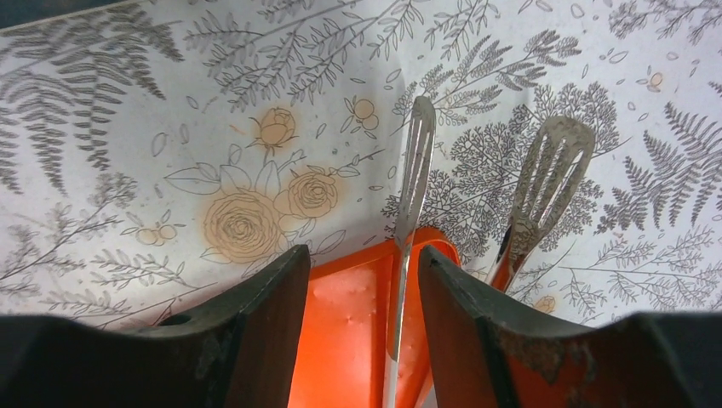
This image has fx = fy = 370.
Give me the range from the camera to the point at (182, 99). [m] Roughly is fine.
0.17 m
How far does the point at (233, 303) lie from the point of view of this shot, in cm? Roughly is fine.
9 cm
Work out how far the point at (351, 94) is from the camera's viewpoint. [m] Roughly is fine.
0.18 m
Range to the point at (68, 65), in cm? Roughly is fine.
16 cm
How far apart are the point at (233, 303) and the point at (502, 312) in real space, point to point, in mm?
62 mm
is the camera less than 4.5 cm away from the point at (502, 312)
no
